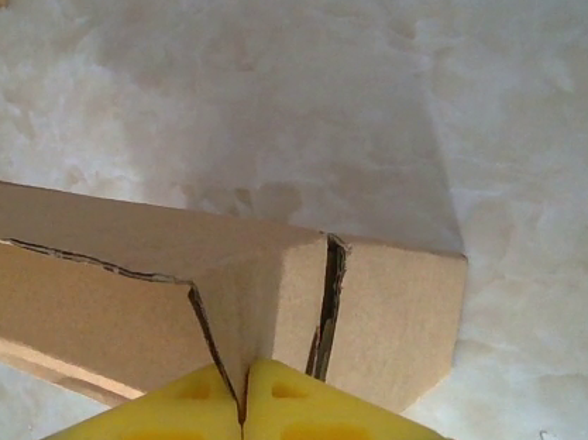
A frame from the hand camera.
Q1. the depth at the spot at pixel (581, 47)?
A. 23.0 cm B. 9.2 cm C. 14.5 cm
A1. A.

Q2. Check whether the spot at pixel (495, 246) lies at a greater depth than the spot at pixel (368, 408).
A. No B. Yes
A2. B.

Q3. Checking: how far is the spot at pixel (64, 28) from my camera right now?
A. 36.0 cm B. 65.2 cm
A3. A.

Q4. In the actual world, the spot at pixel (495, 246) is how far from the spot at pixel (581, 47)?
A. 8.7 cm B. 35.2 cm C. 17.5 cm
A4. A.

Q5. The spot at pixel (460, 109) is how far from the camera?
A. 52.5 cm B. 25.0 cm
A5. B.

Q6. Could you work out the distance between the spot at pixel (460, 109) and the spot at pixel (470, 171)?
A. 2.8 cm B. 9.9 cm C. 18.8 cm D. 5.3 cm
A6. A.

